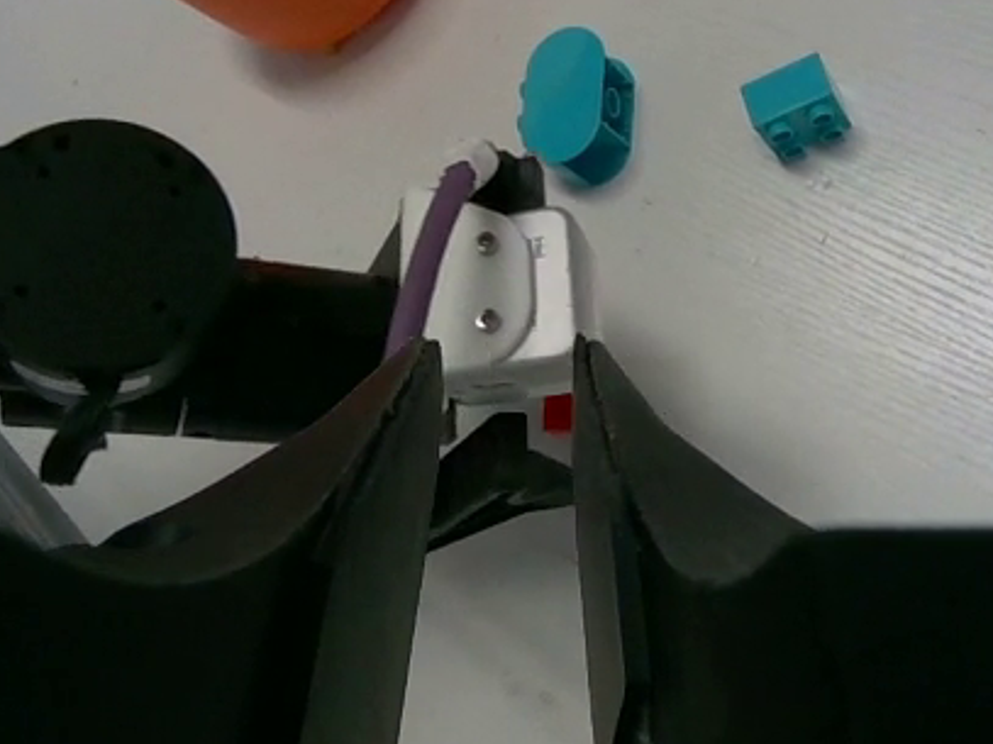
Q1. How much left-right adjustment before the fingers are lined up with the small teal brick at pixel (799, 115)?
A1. 9.9 cm to the right

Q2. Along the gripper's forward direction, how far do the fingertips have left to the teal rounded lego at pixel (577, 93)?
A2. ~22.6 cm

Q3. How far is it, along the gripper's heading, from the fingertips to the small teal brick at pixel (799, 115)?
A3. ~18.5 cm

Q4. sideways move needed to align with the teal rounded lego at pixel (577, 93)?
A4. 1.7 cm to the right

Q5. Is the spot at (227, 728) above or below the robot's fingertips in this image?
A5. below

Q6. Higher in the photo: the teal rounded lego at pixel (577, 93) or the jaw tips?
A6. the teal rounded lego at pixel (577, 93)

